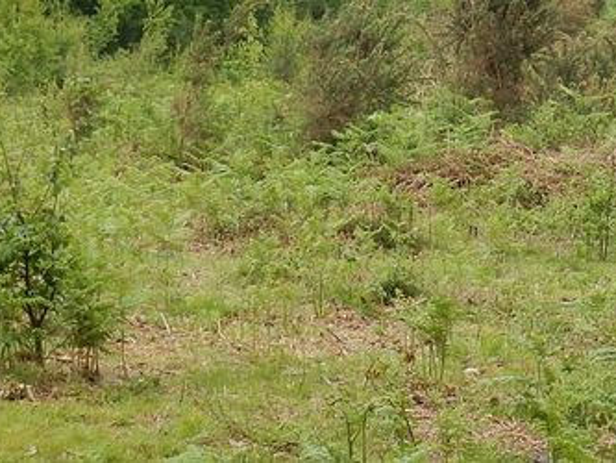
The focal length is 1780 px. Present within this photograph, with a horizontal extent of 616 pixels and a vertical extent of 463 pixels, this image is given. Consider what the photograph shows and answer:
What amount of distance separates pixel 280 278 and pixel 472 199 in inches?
144

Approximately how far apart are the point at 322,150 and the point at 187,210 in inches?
110

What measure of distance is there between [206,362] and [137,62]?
1698 centimetres

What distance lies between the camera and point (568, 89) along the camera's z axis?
17.5 m

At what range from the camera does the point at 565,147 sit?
15473mm

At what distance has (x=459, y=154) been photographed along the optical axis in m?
15.5

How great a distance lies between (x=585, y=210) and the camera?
12.7 m

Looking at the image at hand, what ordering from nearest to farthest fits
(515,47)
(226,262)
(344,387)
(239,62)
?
(344,387) < (226,262) < (515,47) < (239,62)

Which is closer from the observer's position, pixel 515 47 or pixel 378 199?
pixel 378 199

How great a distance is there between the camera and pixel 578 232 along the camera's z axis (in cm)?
1291

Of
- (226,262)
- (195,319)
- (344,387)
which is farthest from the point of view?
(226,262)

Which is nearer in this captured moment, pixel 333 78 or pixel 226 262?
pixel 226 262

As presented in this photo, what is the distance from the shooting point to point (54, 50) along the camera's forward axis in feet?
85.0

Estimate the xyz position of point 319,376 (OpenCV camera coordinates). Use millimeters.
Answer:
(54, 695, 8551)

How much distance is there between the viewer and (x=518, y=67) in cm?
1946

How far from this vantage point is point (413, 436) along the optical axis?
6852 mm

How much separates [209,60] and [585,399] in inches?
755

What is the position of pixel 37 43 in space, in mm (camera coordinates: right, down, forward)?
(-3768, -2637, 25504)

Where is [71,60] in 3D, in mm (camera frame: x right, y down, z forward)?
(-3127, -2275, 24099)

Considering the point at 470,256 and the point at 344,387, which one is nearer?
the point at 344,387

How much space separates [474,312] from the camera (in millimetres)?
10276

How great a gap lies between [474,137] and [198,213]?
12.3ft

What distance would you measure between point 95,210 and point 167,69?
16192mm
